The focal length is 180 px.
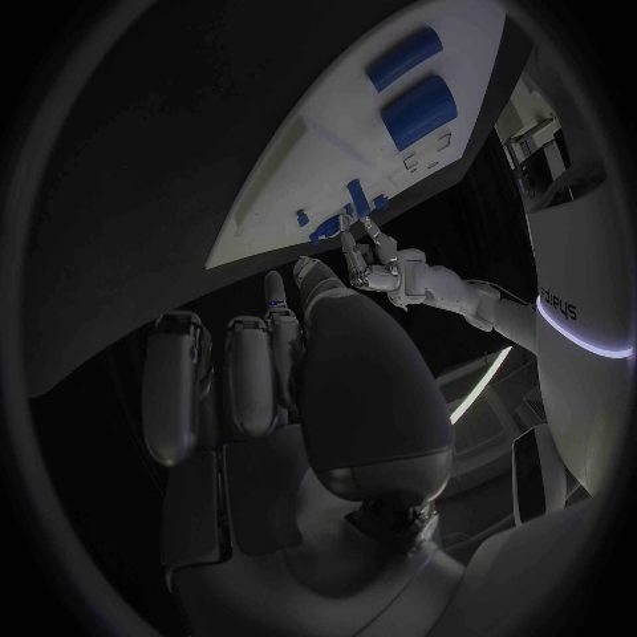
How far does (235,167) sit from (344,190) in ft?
0.47

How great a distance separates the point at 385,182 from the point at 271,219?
0.22 meters

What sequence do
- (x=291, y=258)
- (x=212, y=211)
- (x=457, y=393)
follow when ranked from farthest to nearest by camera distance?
1. (x=457, y=393)
2. (x=291, y=258)
3. (x=212, y=211)

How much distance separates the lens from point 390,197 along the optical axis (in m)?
0.36

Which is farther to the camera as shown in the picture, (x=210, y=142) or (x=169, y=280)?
(x=169, y=280)

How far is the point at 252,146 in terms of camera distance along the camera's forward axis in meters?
0.11

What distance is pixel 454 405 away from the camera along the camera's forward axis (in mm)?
1565

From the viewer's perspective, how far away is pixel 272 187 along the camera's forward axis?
0.13 metres

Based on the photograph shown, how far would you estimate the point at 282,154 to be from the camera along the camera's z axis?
11.0 cm

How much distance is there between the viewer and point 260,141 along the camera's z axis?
0.10 metres

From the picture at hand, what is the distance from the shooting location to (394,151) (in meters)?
0.18

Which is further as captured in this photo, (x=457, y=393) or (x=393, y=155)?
(x=457, y=393)

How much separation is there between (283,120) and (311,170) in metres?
0.05

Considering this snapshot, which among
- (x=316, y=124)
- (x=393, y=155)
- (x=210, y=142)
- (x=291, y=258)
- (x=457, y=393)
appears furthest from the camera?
(x=457, y=393)

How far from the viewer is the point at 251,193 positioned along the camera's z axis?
0.14 meters

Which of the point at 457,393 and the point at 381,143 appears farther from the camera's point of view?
the point at 457,393

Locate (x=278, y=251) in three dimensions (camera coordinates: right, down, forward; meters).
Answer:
(-0.081, -0.119, 0.384)

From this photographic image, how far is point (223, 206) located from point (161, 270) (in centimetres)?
10.8

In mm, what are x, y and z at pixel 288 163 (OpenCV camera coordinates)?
(-19, -93, 115)

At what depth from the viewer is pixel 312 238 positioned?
0.38m

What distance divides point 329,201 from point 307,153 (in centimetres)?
11.1

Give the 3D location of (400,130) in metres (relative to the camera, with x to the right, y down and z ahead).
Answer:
(0.071, -0.124, 0.106)

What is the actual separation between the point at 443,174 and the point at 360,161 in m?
0.40
